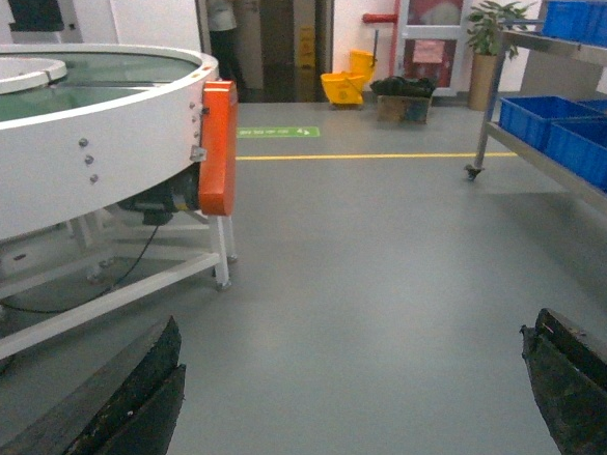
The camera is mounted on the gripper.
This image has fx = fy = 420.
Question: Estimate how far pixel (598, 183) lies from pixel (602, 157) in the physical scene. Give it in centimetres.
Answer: 11.0 cm

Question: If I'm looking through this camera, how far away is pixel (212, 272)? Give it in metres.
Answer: 1.824 m

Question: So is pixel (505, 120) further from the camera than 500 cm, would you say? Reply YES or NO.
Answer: NO

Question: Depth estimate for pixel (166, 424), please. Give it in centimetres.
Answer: 10.5 cm

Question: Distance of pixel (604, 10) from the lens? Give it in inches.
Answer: 69.4 in

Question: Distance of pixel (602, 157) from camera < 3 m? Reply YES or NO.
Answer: YES

